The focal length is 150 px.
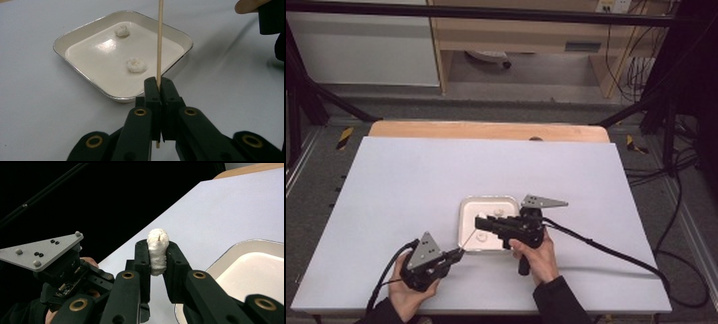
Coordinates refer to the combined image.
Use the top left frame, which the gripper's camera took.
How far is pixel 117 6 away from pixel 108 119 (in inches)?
10.21

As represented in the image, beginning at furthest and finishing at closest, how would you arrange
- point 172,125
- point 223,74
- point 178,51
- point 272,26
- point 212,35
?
point 212,35
point 178,51
point 223,74
point 272,26
point 172,125

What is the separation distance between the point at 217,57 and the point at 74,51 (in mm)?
207

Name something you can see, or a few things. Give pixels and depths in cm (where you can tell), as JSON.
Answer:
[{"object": "square white tray", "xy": [83, 28], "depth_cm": 22.0}, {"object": "thin wooden skewer", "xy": [159, 40]}]

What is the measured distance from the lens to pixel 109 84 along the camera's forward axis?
0.171 m

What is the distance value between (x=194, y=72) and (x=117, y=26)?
0.505 feet

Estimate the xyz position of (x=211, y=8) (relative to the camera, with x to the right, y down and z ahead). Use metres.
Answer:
(0.155, -0.162, 0.324)

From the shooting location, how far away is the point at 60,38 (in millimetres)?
198

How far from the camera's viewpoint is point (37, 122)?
0.139m

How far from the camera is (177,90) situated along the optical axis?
170 millimetres

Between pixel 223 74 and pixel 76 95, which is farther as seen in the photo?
pixel 223 74

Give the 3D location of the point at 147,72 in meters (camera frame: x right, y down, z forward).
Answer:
(0.007, -0.010, 0.184)

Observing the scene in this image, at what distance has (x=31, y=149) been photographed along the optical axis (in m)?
0.123

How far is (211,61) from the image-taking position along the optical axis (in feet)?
0.673

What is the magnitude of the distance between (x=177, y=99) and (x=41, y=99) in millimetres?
151

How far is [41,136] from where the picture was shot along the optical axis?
131 mm

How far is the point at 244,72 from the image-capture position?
0.629ft

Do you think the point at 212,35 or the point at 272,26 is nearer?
the point at 272,26
